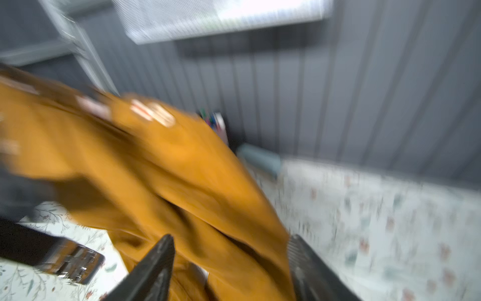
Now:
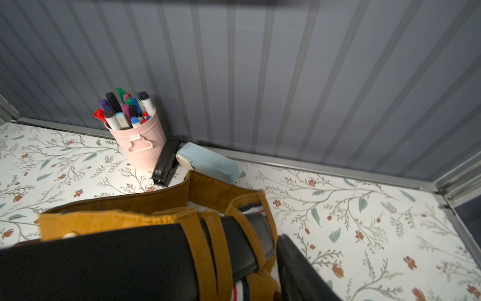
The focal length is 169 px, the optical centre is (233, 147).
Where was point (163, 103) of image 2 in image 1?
[227, 117]
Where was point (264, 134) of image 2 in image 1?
[303, 137]
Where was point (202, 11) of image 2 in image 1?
[257, 57]
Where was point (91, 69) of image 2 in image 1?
[186, 97]
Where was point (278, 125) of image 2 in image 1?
[314, 129]
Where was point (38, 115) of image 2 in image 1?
hidden
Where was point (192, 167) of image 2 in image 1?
[246, 160]
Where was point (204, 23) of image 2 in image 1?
[258, 63]
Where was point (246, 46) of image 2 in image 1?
[286, 74]
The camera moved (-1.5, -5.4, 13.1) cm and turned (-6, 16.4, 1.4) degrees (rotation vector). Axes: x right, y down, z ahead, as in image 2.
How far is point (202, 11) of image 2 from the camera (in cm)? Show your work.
Match in image 1: (257, 57)
Lens distortion: small, but non-square pixels can throw off triangulation
Depth by eye ≈ 25.4 cm
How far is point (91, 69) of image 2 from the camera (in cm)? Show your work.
Match in image 1: (186, 97)
Lens distortion: small, but non-square pixels can throw off triangulation
Depth by eye ≈ 37.1 cm
